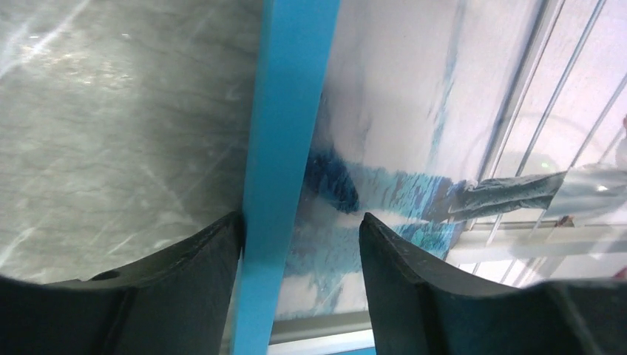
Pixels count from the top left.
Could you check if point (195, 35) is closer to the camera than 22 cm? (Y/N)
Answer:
Y
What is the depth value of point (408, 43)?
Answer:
12.4 cm from the camera.
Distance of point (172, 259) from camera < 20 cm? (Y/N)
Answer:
Y
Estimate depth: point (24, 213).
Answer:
That's 12.3 cm.
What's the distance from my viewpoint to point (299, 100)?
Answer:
10.7 cm or so.
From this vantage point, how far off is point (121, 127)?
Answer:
Its depth is about 11.5 cm.
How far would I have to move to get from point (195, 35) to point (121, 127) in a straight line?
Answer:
approx 4.3 cm
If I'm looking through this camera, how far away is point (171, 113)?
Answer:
Looks like 11.7 cm.
